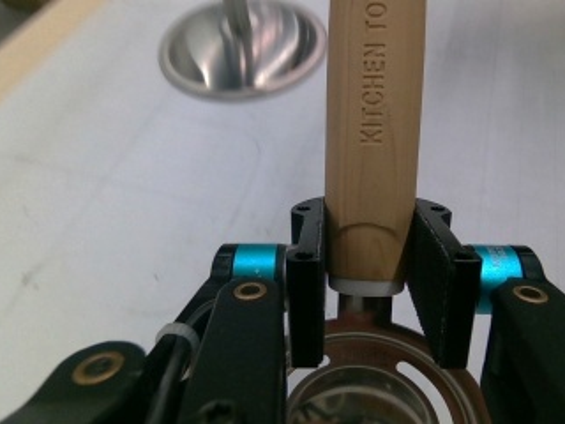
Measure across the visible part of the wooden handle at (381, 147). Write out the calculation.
Real size ≈ 2.0 cm
Edge pixels: (327, 146), (417, 149)
Size in the image = √((417 - 327)² + (149 - 146)²) = 90 px
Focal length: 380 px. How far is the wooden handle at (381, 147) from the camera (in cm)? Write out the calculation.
Depth = focal length × real size / size in the image = 380 × 2.0 / 90 = 8.4 cm
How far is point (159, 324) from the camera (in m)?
0.212
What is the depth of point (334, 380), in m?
0.089
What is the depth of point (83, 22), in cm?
36.4
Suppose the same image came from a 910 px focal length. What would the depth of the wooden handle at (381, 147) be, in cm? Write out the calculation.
Depth = focal length × real size / size in the image = 910 × 2.0 / 90 = 20.2 cm
